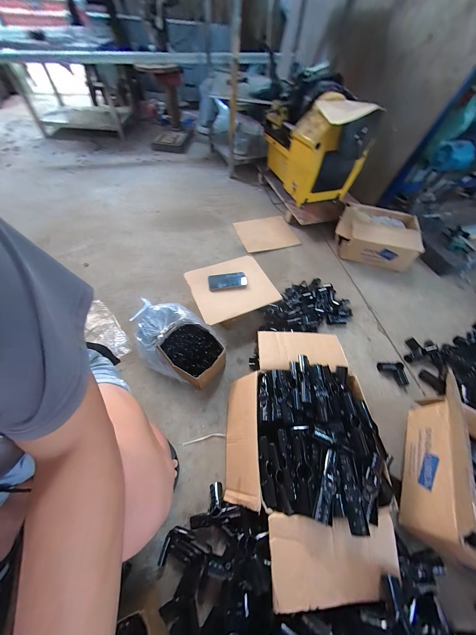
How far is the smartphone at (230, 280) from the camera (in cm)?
82.3
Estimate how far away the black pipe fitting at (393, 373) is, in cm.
76.1
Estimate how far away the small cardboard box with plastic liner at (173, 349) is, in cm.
73.4
